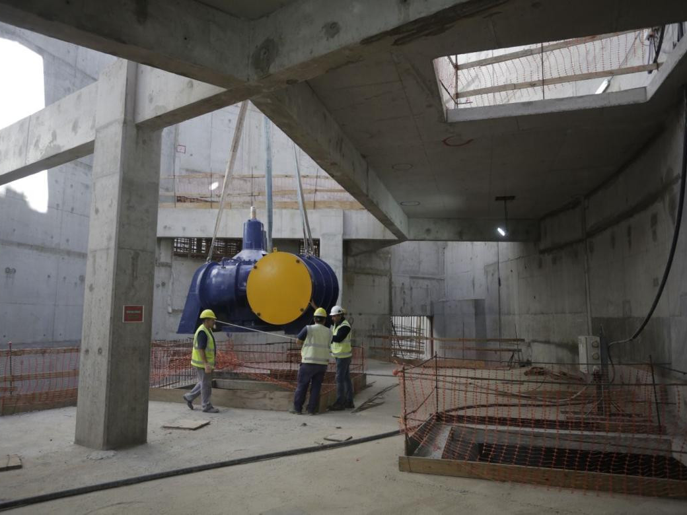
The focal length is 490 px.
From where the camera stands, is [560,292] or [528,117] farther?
[560,292]

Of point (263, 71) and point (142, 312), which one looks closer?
point (263, 71)

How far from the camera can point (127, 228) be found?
6189mm

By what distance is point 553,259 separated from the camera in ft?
46.7

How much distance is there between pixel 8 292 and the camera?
10734mm

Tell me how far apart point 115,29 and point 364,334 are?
1716 cm

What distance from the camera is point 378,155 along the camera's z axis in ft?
30.7

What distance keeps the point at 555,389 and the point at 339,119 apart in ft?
25.6

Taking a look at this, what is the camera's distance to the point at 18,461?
17.2 ft

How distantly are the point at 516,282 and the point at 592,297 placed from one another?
5087 mm

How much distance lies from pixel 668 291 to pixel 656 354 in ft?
4.87

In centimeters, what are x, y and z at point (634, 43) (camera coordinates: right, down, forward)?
(451, -333, 762)

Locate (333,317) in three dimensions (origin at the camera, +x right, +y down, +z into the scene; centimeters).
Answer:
(-19, 110, 880)

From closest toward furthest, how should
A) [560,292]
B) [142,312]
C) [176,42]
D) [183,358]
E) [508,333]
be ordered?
[176,42] < [142,312] < [183,358] < [560,292] < [508,333]

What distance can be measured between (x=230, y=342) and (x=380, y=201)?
8.15 metres

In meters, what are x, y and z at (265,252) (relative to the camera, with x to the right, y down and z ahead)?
(-1.41, -0.09, 8.70)

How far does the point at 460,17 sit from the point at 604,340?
25.8 feet

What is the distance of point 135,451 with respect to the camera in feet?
19.1

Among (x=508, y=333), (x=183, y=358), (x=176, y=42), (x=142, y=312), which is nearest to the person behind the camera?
(x=176, y=42)

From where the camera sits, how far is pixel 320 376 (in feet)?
27.1

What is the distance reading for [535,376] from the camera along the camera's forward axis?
44.6 feet

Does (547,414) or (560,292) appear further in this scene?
(560,292)

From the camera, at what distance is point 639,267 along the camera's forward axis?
30.2 ft
